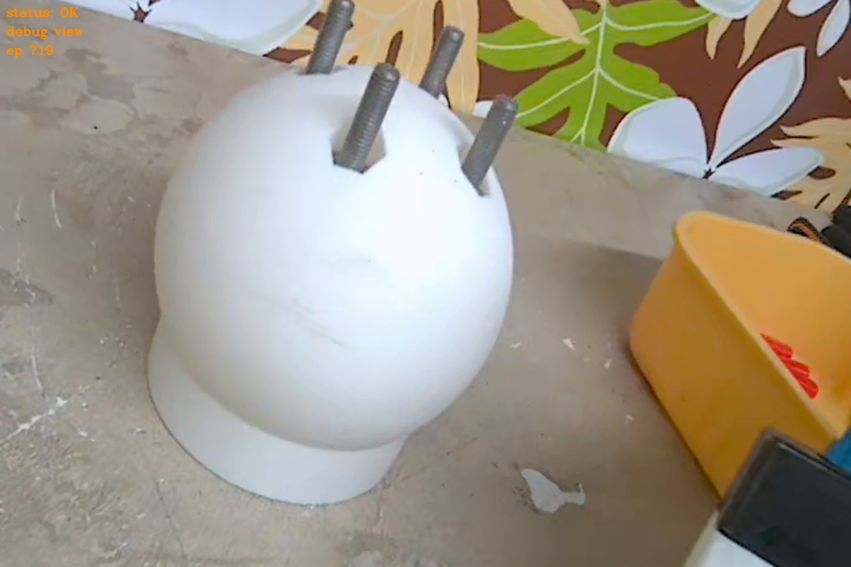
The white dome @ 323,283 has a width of 4 inches.
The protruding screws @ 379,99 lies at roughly 9 inches from the camera.
